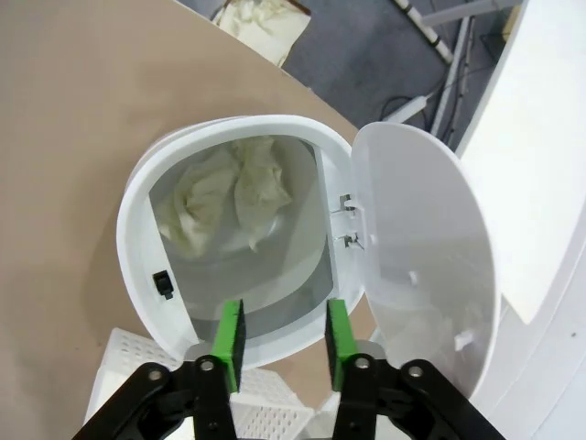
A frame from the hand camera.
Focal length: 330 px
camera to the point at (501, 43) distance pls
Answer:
The point at (501, 43) sits about 158 centimeters away.
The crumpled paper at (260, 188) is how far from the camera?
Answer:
About 27 centimeters.
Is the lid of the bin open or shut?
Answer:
Open
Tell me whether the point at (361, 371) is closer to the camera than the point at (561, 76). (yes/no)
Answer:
yes
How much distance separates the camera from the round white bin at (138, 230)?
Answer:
14 centimeters.
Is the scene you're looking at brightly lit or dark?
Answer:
Brightly lit
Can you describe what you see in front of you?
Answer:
A white bin with crumpled pale material inside sits on a tan surface below a black gripper with green fingertips, with a white perforated basket nearby.
